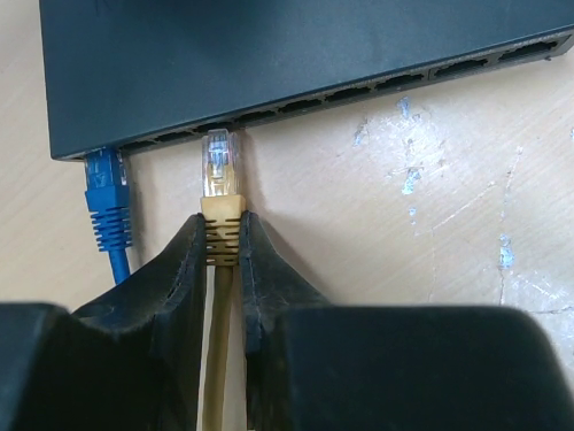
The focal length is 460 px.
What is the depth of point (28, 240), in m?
0.185
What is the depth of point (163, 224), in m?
0.163
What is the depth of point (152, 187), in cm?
16.6
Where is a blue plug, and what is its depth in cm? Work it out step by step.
Pixel: (107, 189)
Edges: (92, 216), (129, 215)
Apparent size = √((129 - 92)² + (216 - 215)²) = 37 px
Physical size ≈ 1.3 cm
Distance from the camera = focal length · physical size / apparent size = 460 · 1.3 / 37 = 16.2 cm
